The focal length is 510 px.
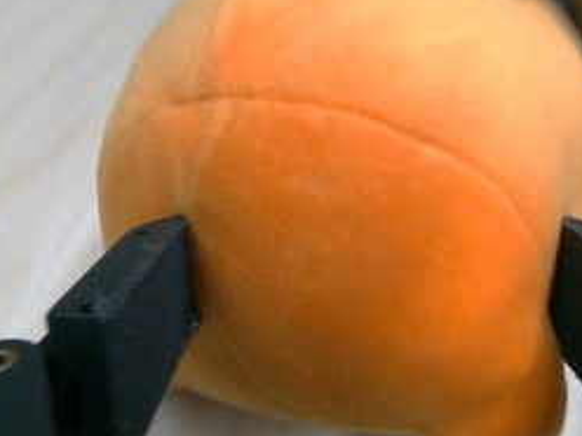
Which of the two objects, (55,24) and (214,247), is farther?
(55,24)

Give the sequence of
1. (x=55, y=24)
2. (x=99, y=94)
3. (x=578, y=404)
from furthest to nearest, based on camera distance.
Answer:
(x=55, y=24) → (x=99, y=94) → (x=578, y=404)

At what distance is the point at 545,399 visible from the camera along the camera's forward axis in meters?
0.083

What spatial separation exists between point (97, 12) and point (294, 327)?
23.2cm

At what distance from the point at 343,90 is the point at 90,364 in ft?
0.170

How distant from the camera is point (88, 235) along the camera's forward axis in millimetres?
181

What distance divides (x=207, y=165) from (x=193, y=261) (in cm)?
1.7

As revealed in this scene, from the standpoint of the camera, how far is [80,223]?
0.184m

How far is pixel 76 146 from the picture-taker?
0.204 m

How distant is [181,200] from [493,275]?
0.053 metres

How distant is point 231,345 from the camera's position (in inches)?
3.48

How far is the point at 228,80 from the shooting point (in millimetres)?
85

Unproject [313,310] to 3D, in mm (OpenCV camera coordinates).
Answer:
(4, 14, 79)

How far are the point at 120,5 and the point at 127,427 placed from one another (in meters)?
0.243

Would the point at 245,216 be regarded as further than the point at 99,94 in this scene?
No

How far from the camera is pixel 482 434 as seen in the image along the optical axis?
3.18 inches

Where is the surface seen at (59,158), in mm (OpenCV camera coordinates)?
(-89, -23, 201)

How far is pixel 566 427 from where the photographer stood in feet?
0.474

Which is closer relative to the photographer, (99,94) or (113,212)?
(113,212)

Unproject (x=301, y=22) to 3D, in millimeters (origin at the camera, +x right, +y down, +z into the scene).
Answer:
(2, -33, 85)

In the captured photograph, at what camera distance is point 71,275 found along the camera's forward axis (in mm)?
172

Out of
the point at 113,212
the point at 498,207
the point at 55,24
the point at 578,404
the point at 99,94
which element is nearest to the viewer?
the point at 498,207

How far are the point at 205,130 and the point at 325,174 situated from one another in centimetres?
2.3
